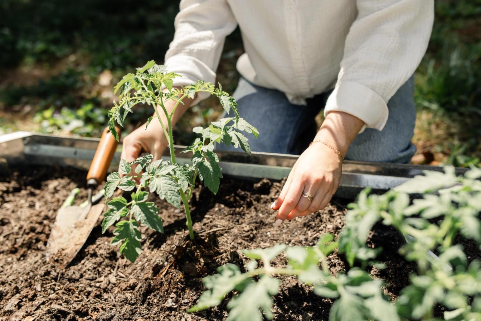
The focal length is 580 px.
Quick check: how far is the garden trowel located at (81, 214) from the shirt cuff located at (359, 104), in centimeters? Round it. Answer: about 55 cm
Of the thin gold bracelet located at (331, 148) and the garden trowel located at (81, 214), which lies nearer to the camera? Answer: the thin gold bracelet
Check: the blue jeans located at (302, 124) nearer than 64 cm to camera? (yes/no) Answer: no
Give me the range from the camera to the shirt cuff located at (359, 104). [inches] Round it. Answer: about 38 in
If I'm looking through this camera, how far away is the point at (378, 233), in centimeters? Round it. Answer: about 99 cm
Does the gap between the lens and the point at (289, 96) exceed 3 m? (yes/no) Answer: no
